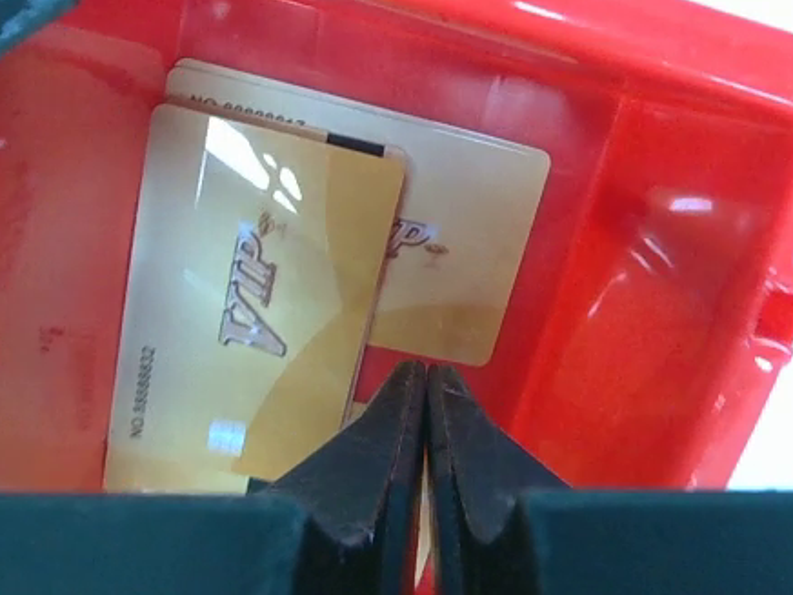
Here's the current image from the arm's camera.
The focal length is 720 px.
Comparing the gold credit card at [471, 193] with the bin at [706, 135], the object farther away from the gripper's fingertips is the bin.
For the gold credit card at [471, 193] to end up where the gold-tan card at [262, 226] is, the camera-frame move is 1.9 inches to the left, 0.3 inches down and 0.2 inches back.
